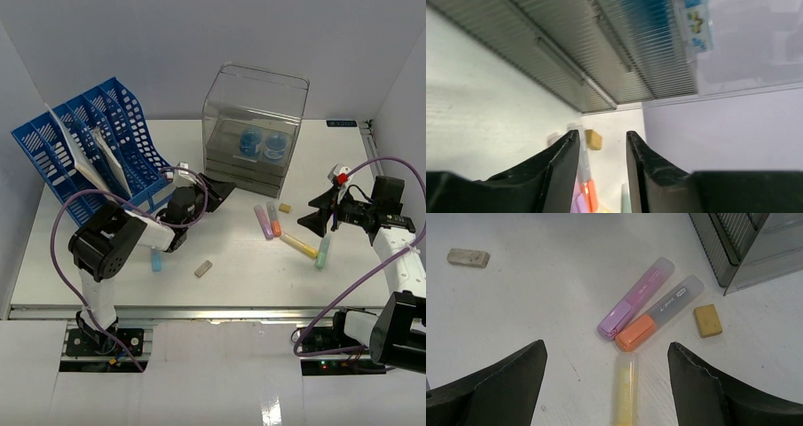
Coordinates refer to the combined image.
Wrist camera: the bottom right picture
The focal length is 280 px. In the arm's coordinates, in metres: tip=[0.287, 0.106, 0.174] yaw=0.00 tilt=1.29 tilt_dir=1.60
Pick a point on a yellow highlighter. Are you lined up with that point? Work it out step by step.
Yellow highlighter: pixel (625, 417)
Where the gripper would land if it went straight down: (625, 389)
Gap right in the picture ≈ 0.000 m
Gap up in the picture ≈ -0.026 m
Picture right, in the arm's axes = (cos(yaw), sin(yaw)) = (cos(0.00), sin(0.00)) = (1.000, 0.000)
Picture up, in the arm's axes = (-sin(yaw), cos(yaw)) = (0.000, 1.000)
Move = gap right * picture right + gap up * picture up = 0.000 * (1.000, 0.000) + (-0.026) * (0.000, 1.000) = (0.000, -0.026) m
Goal = tip + move = (0.287, 0.106) + (0.000, -0.026) = (0.287, 0.080) m
Length of the move = sqrt(0.000^2 + (-0.026)^2) = 0.026 m
Lined up (within 0.02 m)? 0.026 >= 0.02, so no
